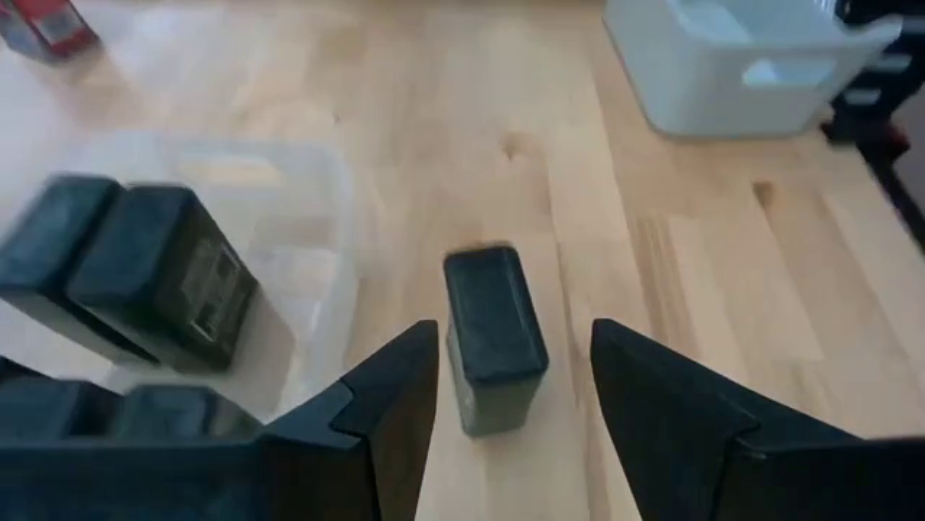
Is the gripper going to be short of the black box at (x=162, y=280) even after moving 0.1 m in the direction it points?

no

The black box at (x=162, y=280) is on the left or the right of the end effector?

left

